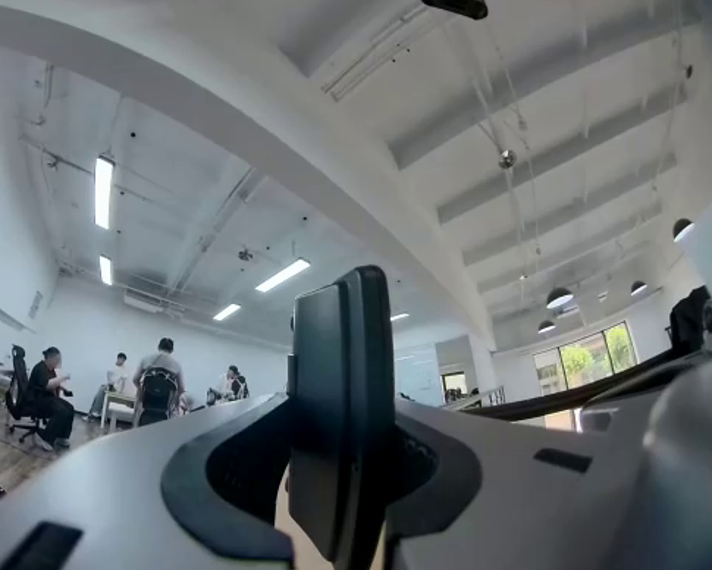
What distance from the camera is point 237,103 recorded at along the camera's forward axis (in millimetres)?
743

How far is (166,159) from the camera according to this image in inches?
74.39

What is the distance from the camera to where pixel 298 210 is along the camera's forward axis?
322.1 cm

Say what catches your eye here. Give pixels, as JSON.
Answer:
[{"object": "calculator", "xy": [347, 431]}]

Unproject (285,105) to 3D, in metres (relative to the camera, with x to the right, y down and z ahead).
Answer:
(-0.382, -1.093, 1.074)

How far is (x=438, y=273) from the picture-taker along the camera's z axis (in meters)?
2.381

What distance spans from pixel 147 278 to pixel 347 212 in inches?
215.53

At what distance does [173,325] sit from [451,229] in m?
6.957

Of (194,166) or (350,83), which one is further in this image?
(194,166)

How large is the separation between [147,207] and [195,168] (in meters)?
1.246

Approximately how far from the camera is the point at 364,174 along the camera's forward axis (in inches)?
63.67

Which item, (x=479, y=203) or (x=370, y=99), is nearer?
(x=370, y=99)

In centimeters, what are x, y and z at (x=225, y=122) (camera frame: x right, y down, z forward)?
(-57.0, -76.2, 77.3)

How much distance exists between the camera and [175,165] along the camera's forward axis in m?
1.997

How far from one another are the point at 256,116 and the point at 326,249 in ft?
10.944

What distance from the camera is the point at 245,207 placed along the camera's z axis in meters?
2.964

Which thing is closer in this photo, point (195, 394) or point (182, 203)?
point (182, 203)

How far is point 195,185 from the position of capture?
2343 millimetres
